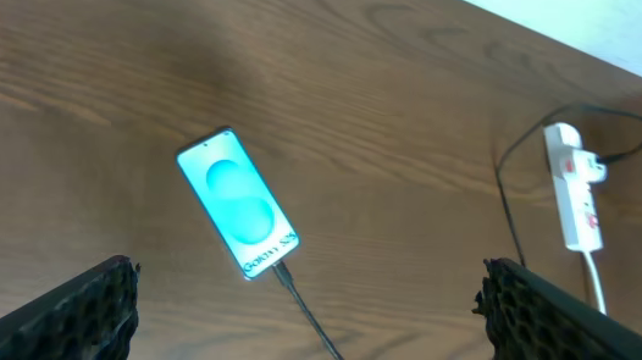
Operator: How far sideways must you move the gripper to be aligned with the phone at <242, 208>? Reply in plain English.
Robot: The lateral offset of the phone at <242, 208> from the gripper fingertips is 69 millimeters to the left.
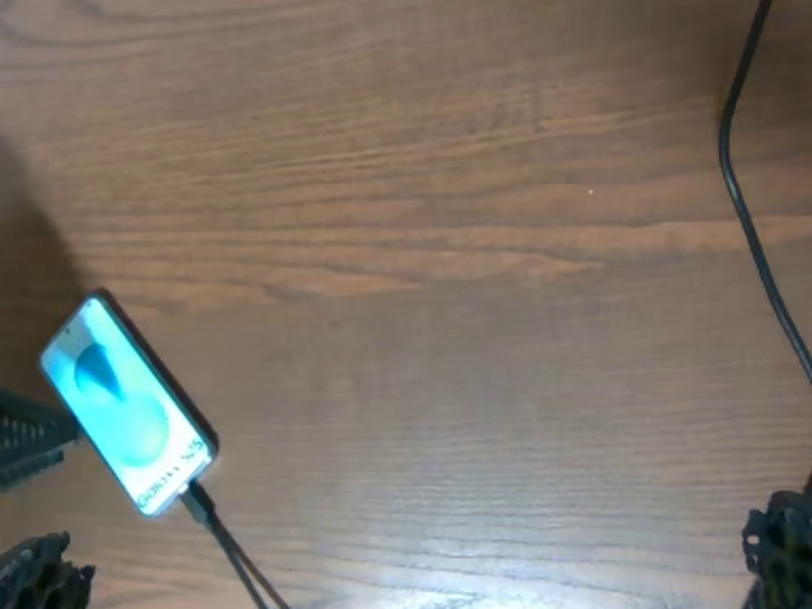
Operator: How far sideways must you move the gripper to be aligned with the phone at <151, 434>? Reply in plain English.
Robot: The lateral offset of the phone at <151, 434> from the gripper fingertips is 157 millimeters to the left.
